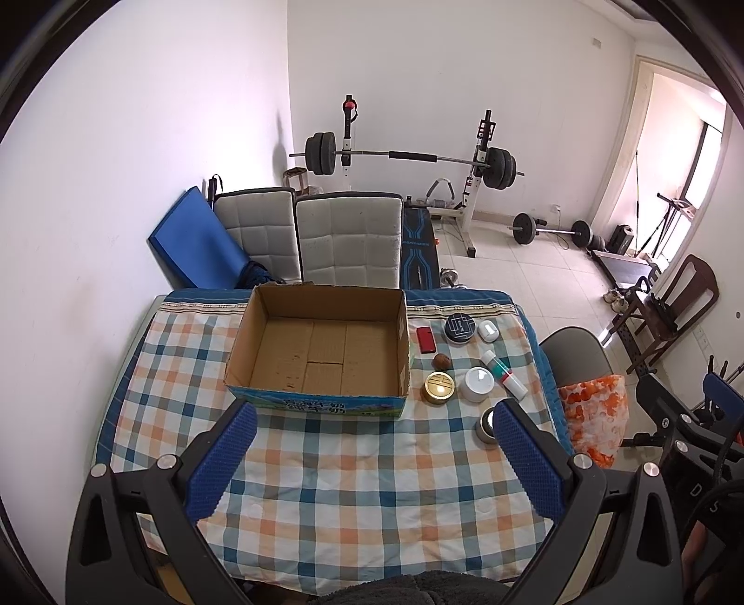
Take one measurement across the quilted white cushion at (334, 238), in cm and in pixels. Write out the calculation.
Real span: about 37.1 cm
Edges: (299, 237), (400, 241)
Span in the image = sqrt((400 - 299)^2 + (241 - 237)^2) = 101 px
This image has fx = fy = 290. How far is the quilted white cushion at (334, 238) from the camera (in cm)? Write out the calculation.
Distance = focal length * real span / span in the image = 290 * 37.1 / 101 = 106.5 cm
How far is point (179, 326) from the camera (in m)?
0.641
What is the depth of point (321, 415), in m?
0.527
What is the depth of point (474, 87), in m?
1.516
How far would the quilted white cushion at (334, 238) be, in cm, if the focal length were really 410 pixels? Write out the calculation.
Distance = focal length * real span / span in the image = 410 * 37.1 / 101 = 150.6 cm
